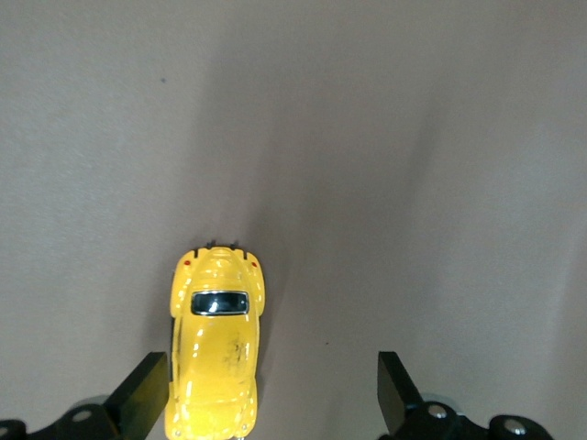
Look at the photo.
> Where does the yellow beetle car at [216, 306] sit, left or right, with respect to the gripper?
left
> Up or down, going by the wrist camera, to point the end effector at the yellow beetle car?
up
